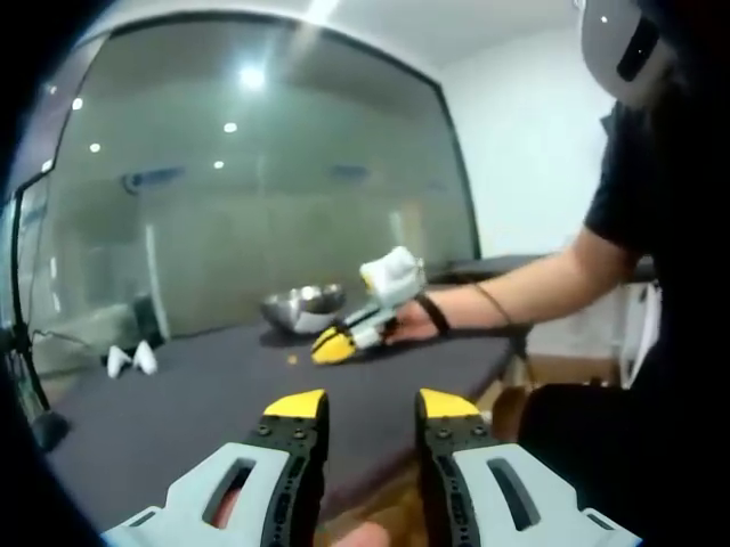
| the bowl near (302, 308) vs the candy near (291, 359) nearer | The candy |
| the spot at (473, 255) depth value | 1.602 meters |
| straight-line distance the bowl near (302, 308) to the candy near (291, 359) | 0.101 meters |
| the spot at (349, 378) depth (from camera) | 0.291 meters |
